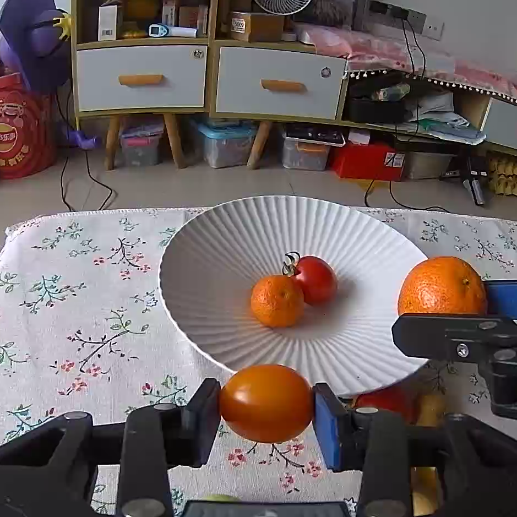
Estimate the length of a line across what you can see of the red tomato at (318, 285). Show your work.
Physical span: about 3.8 cm
Endpoints: (305, 256), (326, 303)
Span in pixels = sqrt((326 - 305)^2 + (303 - 256)^2) = 51 px
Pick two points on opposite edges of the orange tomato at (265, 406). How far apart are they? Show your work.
Physical span: about 3.0 cm
Endpoints: (264, 364), (267, 443)
Span in pixels = sqrt((267 - 264)^2 + (443 - 364)^2) = 79 px
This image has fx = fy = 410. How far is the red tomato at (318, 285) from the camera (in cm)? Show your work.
Distance = focal length * physical span / span in pixels = 410 * 3.8 / 51 = 30.5 cm
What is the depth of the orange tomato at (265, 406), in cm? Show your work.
Distance = focal length * physical span / span in pixels = 410 * 3.0 / 79 = 15.6 cm
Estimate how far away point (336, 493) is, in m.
0.214
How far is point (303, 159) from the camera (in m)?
1.259
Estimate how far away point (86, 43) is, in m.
0.867
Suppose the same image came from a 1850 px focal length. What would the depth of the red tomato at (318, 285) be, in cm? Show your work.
Distance = focal length * physical span / span in pixels = 1850 * 3.8 / 51 = 137.8 cm
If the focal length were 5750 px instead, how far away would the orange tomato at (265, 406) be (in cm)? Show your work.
Distance = focal length * physical span / span in pixels = 5750 * 3.0 / 79 = 218.4 cm
